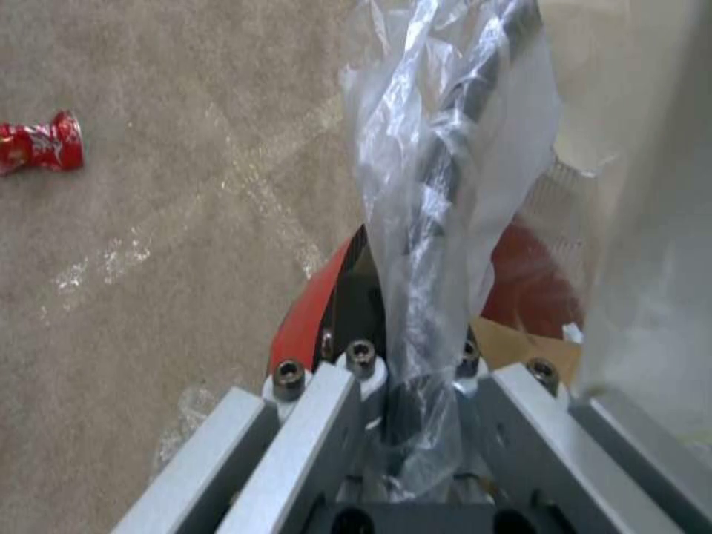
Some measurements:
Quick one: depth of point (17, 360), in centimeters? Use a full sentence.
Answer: The depth of point (17, 360) is 39.3 centimeters.
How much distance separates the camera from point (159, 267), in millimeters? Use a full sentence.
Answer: In this image, the depth of point (159, 267) is roughly 473 millimeters.
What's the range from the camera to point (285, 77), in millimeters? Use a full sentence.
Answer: Looking through the camera, point (285, 77) is about 675 millimeters away.
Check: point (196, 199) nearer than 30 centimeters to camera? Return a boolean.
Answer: false
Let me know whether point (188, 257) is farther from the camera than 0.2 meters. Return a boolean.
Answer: true
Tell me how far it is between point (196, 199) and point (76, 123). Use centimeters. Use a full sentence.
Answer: Measured point to point, point (196, 199) and point (76, 123) are 16.4 centimeters apart.
